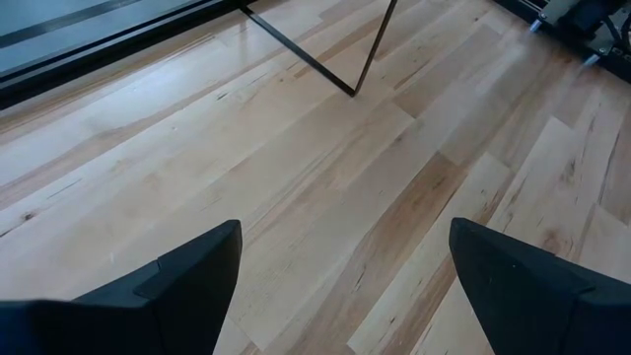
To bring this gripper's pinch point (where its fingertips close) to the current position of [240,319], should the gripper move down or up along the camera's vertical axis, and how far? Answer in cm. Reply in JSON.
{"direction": "down", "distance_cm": 8.8}

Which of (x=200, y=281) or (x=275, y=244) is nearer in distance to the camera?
(x=200, y=281)

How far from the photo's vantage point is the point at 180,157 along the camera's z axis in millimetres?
302

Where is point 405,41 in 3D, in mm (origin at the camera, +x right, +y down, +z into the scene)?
(128, -202, 462)

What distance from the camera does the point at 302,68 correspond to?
392 millimetres

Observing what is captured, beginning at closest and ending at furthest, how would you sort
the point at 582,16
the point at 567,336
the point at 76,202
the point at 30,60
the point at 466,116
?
the point at 567,336
the point at 76,202
the point at 30,60
the point at 466,116
the point at 582,16

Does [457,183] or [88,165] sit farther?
[457,183]

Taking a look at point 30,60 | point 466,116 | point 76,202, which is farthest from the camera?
point 466,116

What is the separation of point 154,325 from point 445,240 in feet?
0.979

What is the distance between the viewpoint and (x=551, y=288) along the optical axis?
65 millimetres

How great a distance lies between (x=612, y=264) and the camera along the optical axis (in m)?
0.336

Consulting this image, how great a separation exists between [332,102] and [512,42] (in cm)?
35.9

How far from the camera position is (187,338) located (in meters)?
0.072

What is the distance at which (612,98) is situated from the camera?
0.492 metres

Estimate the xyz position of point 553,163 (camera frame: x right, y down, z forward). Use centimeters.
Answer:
(29.6, -2.2, 39.6)

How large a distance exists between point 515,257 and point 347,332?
20.9 centimetres

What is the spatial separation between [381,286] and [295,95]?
0.226 metres

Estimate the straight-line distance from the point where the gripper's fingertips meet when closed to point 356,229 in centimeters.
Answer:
19.5

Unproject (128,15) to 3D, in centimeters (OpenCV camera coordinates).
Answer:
(-22.1, -19.4, 37.1)

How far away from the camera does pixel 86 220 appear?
10.18 inches

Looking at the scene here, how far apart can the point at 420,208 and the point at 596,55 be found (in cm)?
46.3

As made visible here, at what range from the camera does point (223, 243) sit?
90mm

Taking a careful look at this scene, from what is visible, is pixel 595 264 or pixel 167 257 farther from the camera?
pixel 595 264

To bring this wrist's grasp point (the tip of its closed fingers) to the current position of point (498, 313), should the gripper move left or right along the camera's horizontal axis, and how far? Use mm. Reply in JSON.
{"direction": "right", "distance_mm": 37}

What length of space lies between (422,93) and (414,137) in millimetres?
79

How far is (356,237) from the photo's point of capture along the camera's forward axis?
0.297 meters

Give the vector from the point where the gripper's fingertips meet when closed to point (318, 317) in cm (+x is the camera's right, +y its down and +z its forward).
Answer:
(-0.9, 9.1, 14.7)
